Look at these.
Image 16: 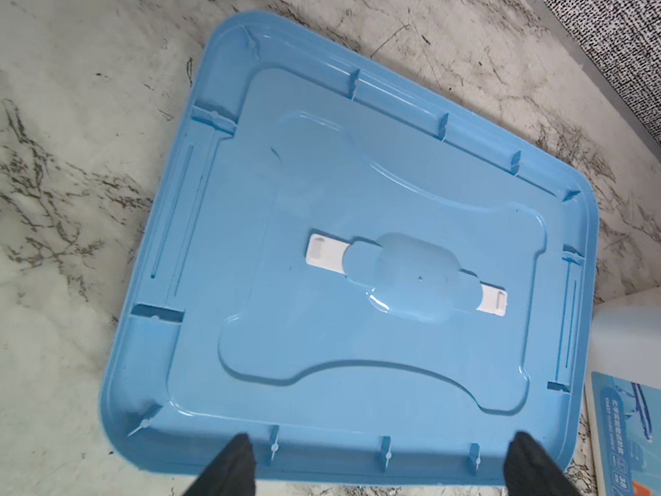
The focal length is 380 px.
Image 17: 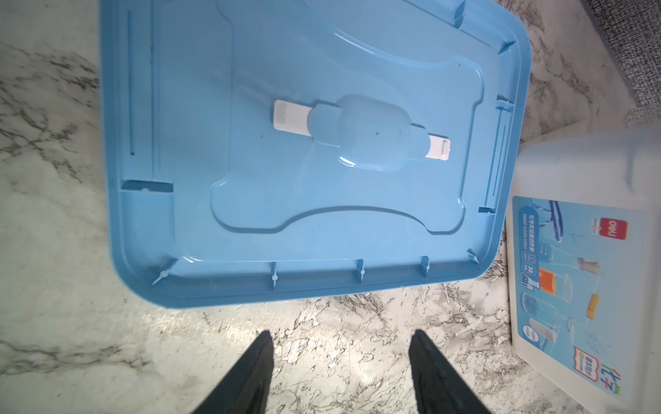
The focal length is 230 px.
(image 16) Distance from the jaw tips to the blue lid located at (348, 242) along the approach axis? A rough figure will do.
165 millimetres
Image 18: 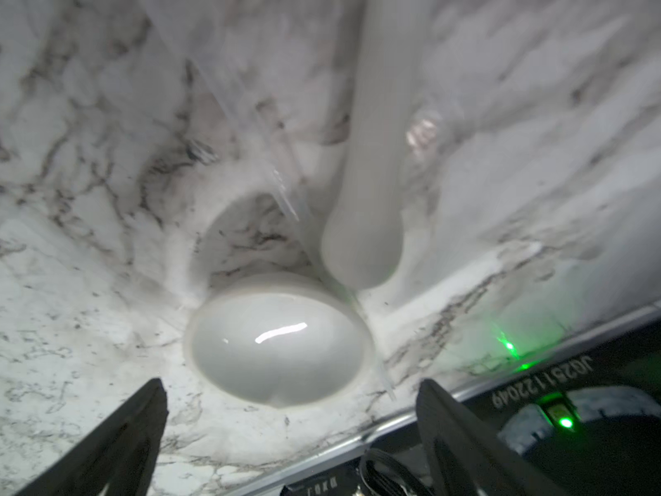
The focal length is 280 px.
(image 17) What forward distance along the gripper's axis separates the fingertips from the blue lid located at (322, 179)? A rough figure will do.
112 millimetres
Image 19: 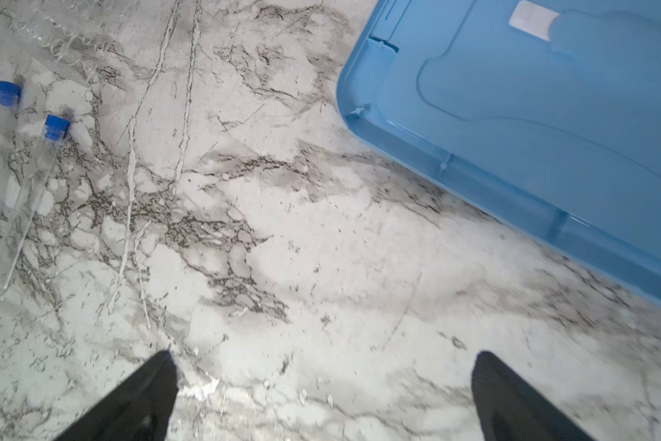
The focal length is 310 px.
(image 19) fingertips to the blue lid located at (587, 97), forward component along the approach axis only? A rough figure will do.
131 millimetres
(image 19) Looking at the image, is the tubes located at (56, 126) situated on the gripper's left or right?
Left
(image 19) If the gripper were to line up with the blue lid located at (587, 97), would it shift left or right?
Right
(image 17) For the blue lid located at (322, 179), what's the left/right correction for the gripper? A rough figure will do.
Left 12 millimetres
